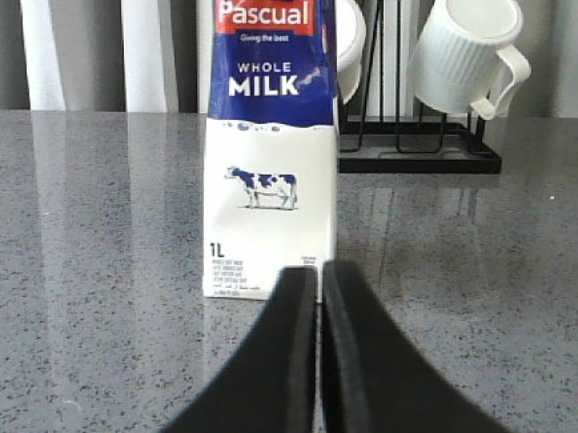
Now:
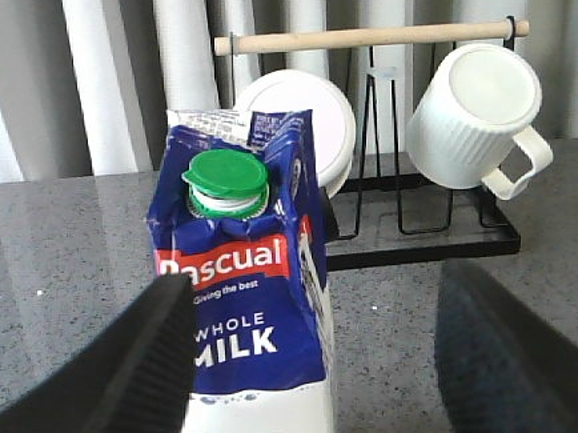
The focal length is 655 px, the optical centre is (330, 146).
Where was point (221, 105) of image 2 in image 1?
hidden
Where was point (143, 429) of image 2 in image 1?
on the gripper
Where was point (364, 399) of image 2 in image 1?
[358, 235]
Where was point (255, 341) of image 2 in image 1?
[282, 84]
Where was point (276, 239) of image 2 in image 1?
[305, 0]
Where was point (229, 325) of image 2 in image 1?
[264, 67]
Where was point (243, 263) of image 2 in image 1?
[278, 19]
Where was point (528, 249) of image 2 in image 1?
[508, 172]
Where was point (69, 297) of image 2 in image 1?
[106, 172]
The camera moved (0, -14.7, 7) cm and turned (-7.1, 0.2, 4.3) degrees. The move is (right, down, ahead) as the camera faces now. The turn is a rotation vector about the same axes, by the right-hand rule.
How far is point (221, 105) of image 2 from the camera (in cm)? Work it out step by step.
Same point in image 1: hidden, so can't triangulate
Estimated depth ~ 66.8 cm
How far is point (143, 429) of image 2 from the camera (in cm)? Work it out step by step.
Same point in image 1: it moves with the camera, so can't triangulate
Estimated depth ~ 8.3 cm
